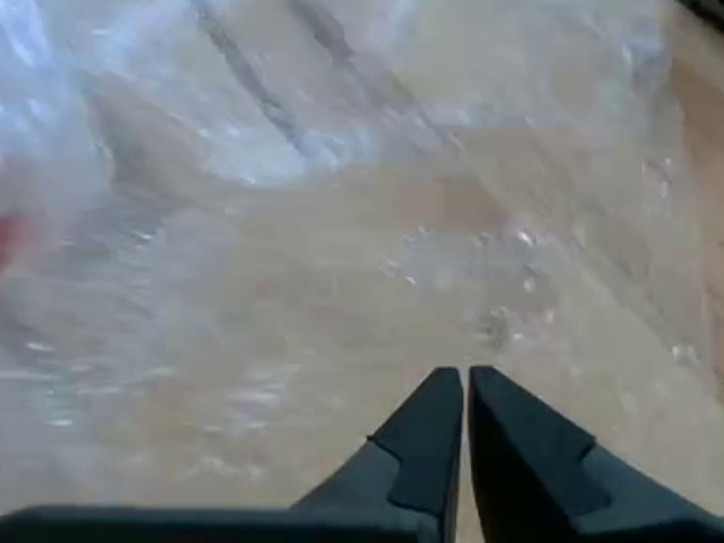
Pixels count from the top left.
(1) Of the two, point x=162, y=108 and the loose wrap at pixel x=365, y=192, which is closest to the camera?
Solution: loose wrap at pixel x=365, y=192
(2) Find the distance between the loose wrap at pixel x=365, y=192 and point x=672, y=285. Report lengths in m.
Solution: 0.101
(3) Range to point x=443, y=302? Report lengths in m.
Solution: 0.183
